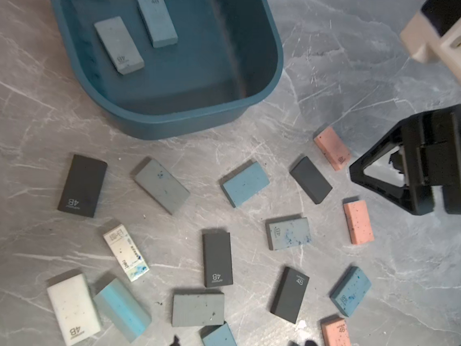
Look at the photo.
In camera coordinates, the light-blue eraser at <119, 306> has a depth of 21.2cm.
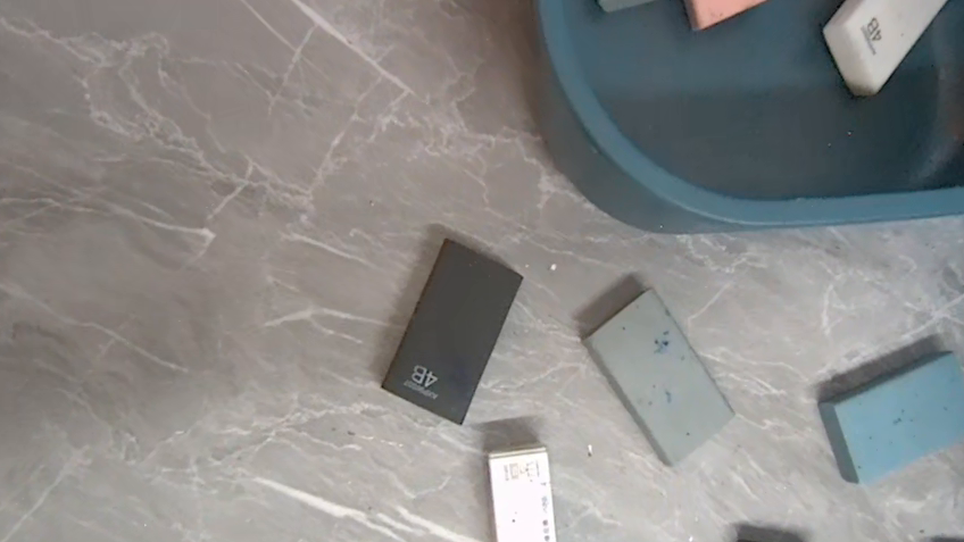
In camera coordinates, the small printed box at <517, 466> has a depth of 21.5cm.
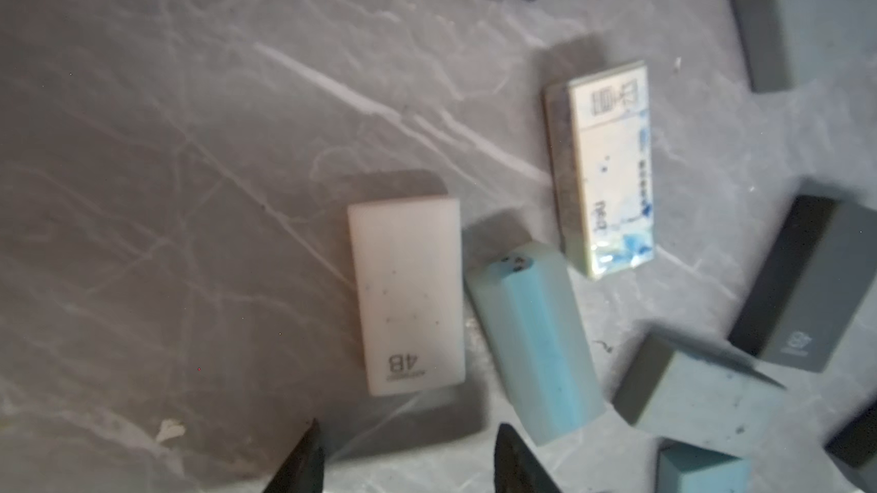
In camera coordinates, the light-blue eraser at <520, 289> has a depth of 7.7cm.
